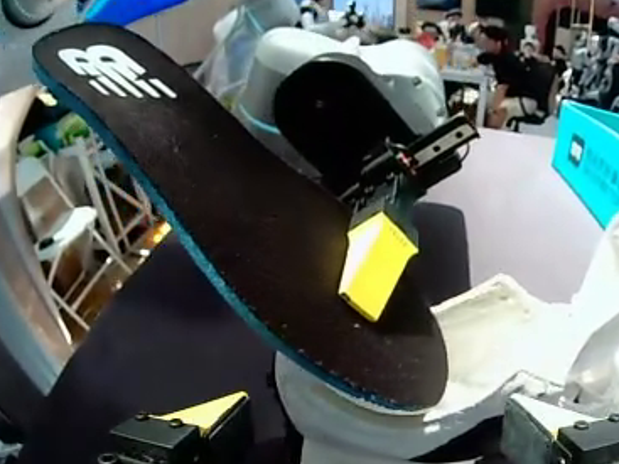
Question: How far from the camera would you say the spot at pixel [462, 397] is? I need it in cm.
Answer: It's about 13.6 centimeters away.

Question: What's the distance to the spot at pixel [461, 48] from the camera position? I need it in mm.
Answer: Its depth is about 2390 millimeters.

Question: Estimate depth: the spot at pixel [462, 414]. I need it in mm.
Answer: I'd estimate 131 millimeters.

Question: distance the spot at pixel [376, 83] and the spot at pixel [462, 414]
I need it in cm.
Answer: Looks like 18.8 centimeters.

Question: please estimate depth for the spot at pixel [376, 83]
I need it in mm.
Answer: The depth is 203 millimeters.

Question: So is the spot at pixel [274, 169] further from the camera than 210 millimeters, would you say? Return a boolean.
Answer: False

